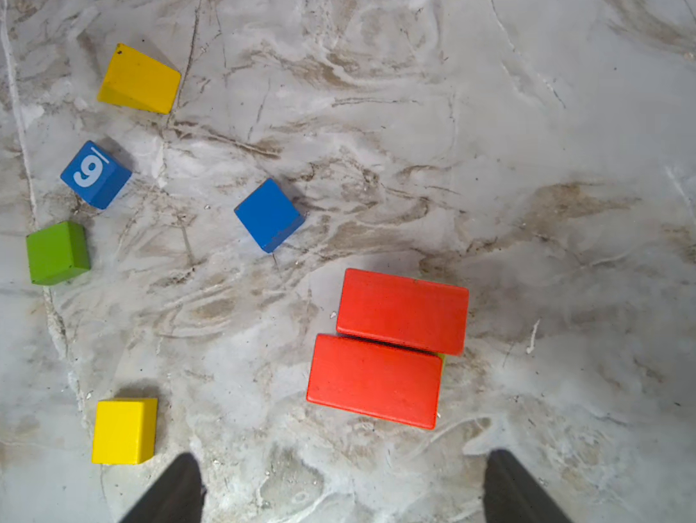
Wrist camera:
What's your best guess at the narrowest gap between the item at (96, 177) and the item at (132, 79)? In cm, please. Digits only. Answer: 3.0
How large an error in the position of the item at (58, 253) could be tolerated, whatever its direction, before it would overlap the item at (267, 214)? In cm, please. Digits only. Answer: 10.4
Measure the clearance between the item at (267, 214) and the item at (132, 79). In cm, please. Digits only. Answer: 9.1
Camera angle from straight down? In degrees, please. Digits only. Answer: 11
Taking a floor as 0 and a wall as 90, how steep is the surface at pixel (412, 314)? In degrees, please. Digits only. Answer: 2
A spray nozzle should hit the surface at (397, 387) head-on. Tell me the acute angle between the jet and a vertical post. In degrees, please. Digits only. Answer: 2
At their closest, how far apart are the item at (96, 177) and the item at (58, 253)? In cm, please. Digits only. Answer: 1.5
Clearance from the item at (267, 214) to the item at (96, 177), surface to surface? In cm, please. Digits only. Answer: 8.5
